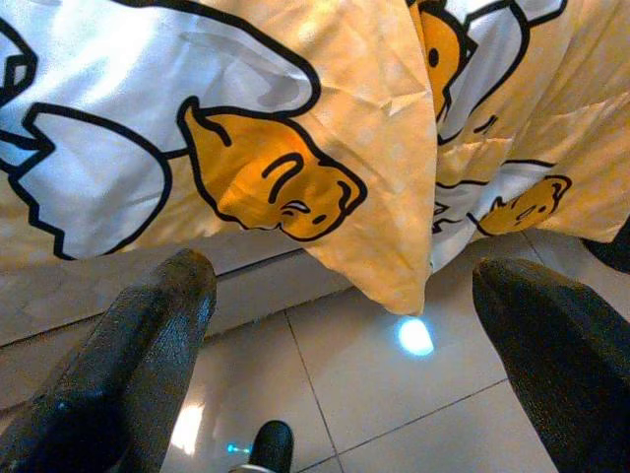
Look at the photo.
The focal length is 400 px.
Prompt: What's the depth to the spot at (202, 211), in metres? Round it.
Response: I'd estimate 0.32 metres.

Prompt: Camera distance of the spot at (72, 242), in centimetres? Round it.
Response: About 30 centimetres.

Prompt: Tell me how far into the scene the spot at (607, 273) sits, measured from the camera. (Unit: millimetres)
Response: That's 847 millimetres.

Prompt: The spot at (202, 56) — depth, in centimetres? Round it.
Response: The spot at (202, 56) sits about 24 centimetres away.

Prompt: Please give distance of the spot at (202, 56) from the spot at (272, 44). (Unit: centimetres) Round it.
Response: About 4 centimetres apart.

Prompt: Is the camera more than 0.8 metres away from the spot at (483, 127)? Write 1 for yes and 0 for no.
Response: 0

